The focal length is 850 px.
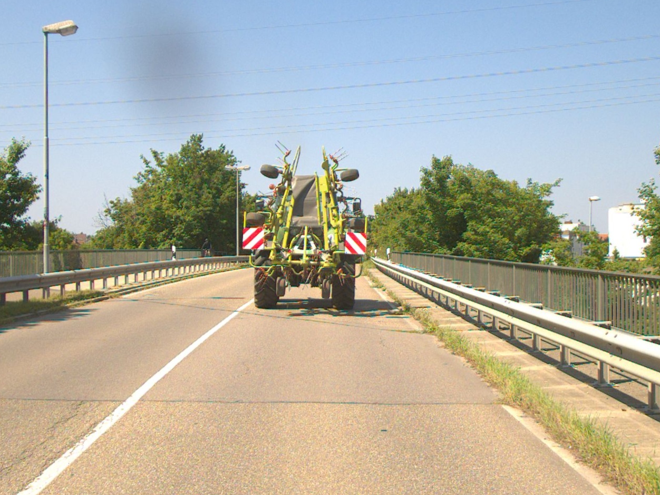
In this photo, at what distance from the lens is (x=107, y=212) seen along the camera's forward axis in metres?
70.2

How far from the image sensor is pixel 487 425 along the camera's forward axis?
721 cm

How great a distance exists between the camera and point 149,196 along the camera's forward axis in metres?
70.7

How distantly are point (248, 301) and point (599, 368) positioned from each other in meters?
13.0

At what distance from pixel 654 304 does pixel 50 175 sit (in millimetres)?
15287

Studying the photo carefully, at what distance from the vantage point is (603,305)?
37.7 ft

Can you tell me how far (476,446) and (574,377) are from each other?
10.2 feet

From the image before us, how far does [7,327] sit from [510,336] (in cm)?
856

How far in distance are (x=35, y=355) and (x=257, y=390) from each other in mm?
4112

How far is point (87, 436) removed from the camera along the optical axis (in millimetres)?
6836

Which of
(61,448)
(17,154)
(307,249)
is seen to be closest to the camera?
(61,448)

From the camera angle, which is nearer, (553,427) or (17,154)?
(553,427)

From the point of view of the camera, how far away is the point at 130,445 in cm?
651

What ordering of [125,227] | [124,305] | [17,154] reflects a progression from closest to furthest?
[124,305]
[17,154]
[125,227]

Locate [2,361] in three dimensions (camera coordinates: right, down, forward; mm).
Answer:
(-4172, 1378, 10813)

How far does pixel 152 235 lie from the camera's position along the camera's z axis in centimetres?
6447

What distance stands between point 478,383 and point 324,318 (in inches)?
317

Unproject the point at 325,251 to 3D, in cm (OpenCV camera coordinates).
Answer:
(-9, 7, 1745)

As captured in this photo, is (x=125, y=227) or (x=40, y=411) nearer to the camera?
(x=40, y=411)

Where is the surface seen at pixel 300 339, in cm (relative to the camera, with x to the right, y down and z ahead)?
(-47, 139, 1343)

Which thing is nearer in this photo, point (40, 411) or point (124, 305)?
point (40, 411)

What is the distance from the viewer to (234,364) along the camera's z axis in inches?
417

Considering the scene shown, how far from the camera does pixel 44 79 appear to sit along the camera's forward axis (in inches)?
803
